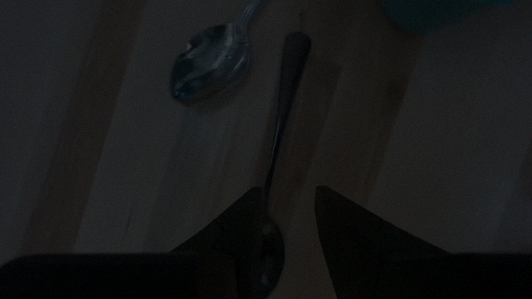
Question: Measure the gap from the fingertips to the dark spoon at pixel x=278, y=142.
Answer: 66 mm

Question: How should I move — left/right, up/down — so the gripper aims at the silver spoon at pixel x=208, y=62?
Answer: Left 45 mm, up 51 mm

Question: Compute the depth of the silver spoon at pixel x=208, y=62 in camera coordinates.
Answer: 155 mm

